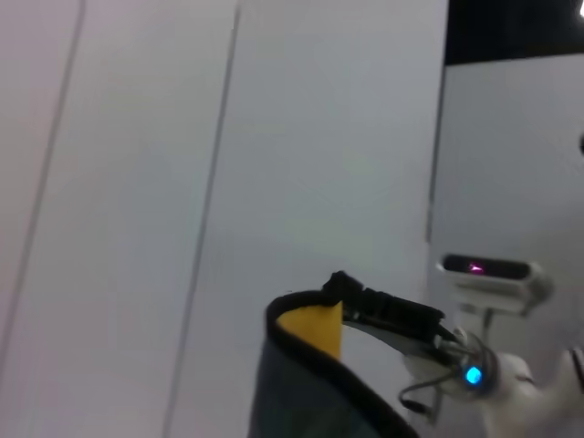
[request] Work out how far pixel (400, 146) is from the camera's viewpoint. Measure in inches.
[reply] approx. 42.5 in
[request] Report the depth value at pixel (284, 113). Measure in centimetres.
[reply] approx. 110.9 cm
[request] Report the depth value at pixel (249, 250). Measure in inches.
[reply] approx. 40.1 in
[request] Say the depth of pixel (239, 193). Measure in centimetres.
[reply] approx. 105.7 cm
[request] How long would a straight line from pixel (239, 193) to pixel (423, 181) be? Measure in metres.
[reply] approx. 0.350 m
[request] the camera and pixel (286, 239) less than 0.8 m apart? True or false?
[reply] false
